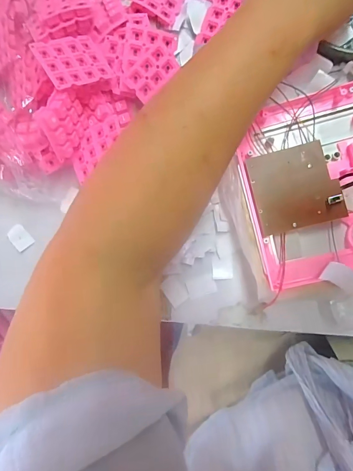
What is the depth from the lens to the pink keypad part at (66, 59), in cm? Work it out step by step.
Edges: (29, 45), (113, 76)
Actual size across the line of sight ≈ 8.2 cm
Size in pixels = √((113 - 29)² + (76 - 45)²) = 90 px
Focal length ≈ 320 px
Depth = focal length · actual size / size in pixels = 320 · 8.2 / 90 = 29.2 cm
